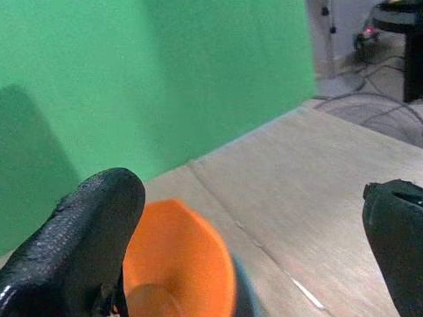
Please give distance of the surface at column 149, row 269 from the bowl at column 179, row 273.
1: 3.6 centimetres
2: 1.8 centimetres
1
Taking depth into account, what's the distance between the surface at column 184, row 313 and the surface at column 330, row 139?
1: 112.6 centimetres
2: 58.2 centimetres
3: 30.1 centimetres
3
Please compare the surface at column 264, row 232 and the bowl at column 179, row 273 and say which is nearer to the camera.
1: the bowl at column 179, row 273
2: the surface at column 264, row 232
1
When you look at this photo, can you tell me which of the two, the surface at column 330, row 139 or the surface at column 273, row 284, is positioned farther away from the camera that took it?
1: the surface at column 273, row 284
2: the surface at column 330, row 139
2
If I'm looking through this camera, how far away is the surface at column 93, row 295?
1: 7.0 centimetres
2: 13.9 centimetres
1
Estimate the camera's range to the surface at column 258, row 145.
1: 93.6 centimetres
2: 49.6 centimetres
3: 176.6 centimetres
2
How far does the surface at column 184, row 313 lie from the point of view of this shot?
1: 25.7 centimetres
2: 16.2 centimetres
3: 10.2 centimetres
1
